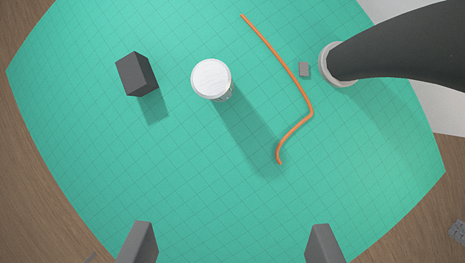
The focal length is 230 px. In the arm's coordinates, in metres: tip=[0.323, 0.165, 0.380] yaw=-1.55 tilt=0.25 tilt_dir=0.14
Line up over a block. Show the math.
Block: at (303, 69)
Where the gripper would land: (238, 143)
Error right in the image ≈ 0.118 m
Error up in the image ≈ 0.143 m
Image right, in the arm's axes = (cos(yaw), sin(yaw)) = (cos(-1.55), sin(-1.55)) = (0.021, -1.000)
Image up, in the arm's axes = (-sin(yaw), cos(yaw)) = (1.000, 0.021)
Move = error right · image right + error up · image up = 0.118 · (0.021, -1.000) + 0.143 · (1.000, 0.021) = (0.145, -0.115) m
New position = tip + move = (0.323, 0.165) + (0.145, -0.115) = (0.468, 0.050) m
Distance to move = √(0.145² + (-0.115)²) = 0.185 m
Lined up to begin with (within 0.02 m)? 0.185 ≥ 0.02, so no
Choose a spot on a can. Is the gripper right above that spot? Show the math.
Can: at (212, 80)
Where the gripper would land: (238, 143)
Error right in the image ≈ -0.034 m
Error up in the image ≈ 0.100 m
Image right, in the arm's axes = (cos(yaw), sin(yaw)) = (cos(-1.55), sin(-1.55)) = (0.021, -1.000)
Image up, in the arm's axes = (-sin(yaw), cos(yaw)) = (1.000, 0.021)
Move = error right · image right + error up · image up = -0.034 · (0.021, -1.000) + 0.100 · (1.000, 0.021) = (0.099, 0.036) m
New position = tip + move = (0.323, 0.165) + (0.099, 0.036) = (0.422, 0.201) m
Distance to move = √(0.099² + 0.036²) = 0.105 m
Lined up (within 0.02 m)? 0.105 ≥ 0.02, so no
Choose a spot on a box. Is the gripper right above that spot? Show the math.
Box: at (136, 74)
Where the gripper would land: (238, 143)
Error right in the image ≈ -0.174 m
Error up in the image ≈ 0.122 m
Image right, in the arm's axes = (cos(yaw), sin(yaw)) = (cos(-1.55), sin(-1.55)) = (0.021, -1.000)
Image up, in the arm's axes = (-sin(yaw), cos(yaw)) = (1.000, 0.021)
Move = error right · image right + error up · image up = -0.174 · (0.021, -1.000) + 0.122 · (1.000, 0.021) = (0.118, 0.177) m
New position = tip + move = (0.323, 0.165) + (0.118, 0.177) = (0.441, 0.342) m
Distance to move = √(0.118² + 0.177²) = 0.213 m
Lined up (within 0.02 m)? 0.213 ≥ 0.02, so no
